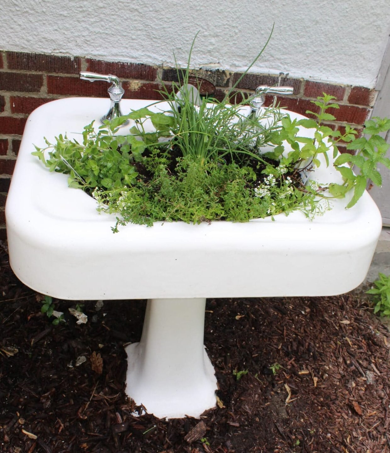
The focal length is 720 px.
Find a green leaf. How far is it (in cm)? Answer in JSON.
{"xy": [358, 190], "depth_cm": 135.1}
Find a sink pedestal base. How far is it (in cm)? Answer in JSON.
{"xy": [172, 360], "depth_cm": 167.1}
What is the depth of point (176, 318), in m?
1.599
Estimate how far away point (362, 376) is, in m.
1.941
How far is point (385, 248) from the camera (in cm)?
228.4
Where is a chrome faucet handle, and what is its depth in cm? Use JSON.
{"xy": [111, 91], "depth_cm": 148.8}
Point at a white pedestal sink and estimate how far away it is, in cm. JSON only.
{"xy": [171, 261], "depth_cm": 125.5}
